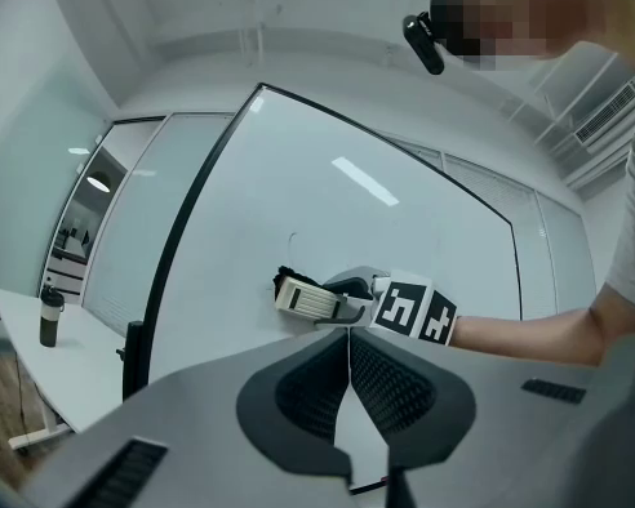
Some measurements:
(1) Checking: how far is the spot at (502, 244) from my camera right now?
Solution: 23.9 inches
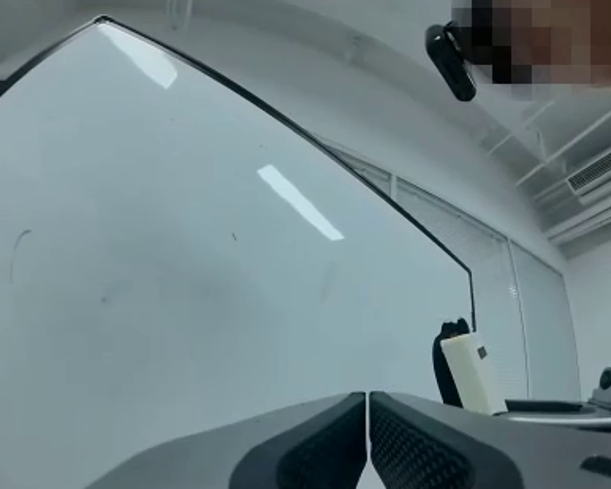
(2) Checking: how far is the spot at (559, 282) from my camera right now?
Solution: 61.6 inches
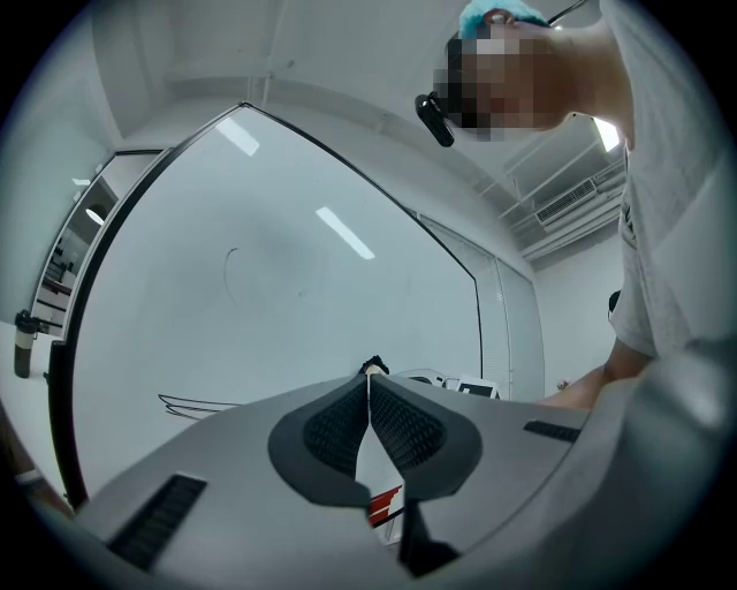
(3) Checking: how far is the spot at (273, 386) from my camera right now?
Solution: 8.0 inches
